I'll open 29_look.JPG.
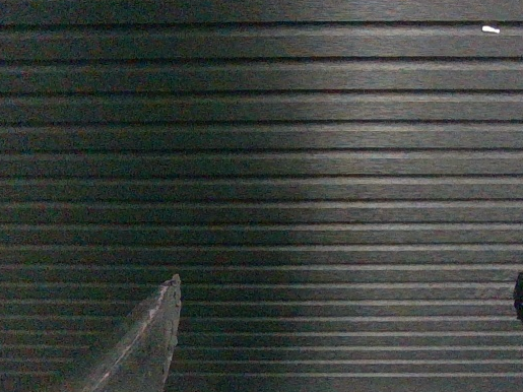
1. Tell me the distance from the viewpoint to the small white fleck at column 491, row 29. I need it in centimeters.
27.2 cm.
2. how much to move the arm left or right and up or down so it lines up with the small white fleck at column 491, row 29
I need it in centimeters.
Right 11.2 cm and up 3.1 cm.
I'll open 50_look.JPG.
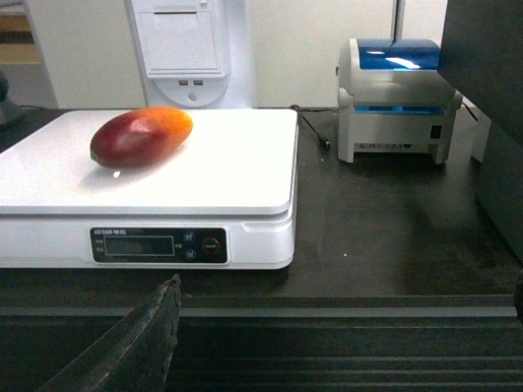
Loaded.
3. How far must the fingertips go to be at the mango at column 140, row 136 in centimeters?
37.5 cm.
